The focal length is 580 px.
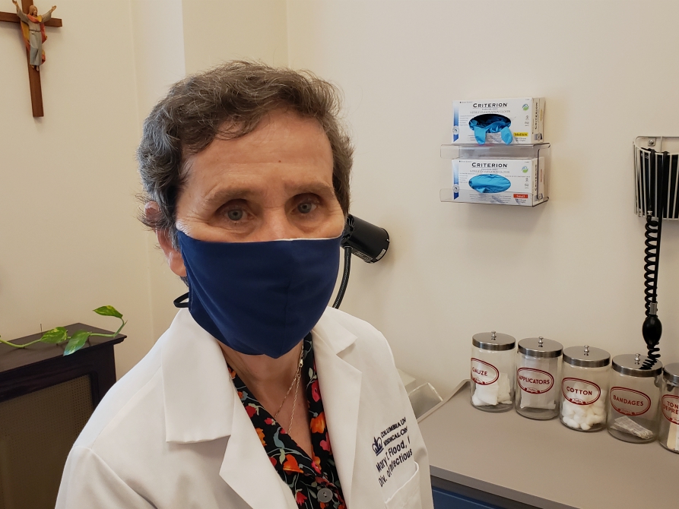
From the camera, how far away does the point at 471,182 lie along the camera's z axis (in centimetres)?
164

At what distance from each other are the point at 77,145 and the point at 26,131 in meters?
0.15

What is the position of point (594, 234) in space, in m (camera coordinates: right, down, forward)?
(0.69, -0.05, 1.55)

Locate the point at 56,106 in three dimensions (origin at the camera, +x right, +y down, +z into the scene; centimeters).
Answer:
(-86, -45, 179)

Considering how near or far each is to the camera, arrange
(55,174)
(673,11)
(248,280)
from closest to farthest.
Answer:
1. (248,280)
2. (673,11)
3. (55,174)

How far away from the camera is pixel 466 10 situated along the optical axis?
1671mm

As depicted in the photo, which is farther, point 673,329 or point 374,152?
point 374,152

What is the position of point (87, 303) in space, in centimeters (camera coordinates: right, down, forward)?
(-82, 16, 192)

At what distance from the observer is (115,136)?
76.6 inches

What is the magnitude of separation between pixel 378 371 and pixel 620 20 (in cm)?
108

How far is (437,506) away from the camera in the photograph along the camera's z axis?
1.37m

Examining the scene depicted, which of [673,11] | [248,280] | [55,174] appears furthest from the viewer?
[55,174]

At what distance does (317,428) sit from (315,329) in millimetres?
194

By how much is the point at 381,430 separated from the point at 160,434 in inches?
16.4

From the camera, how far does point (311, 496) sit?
91cm

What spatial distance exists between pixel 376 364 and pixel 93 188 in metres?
1.22

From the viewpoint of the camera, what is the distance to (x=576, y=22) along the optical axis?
150 centimetres

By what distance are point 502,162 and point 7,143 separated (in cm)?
140

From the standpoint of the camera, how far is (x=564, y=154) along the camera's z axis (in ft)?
5.16

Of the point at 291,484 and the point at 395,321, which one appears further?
the point at 395,321

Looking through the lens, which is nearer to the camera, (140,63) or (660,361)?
(660,361)

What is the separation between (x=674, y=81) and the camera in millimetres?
1395

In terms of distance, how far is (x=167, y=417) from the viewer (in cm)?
84
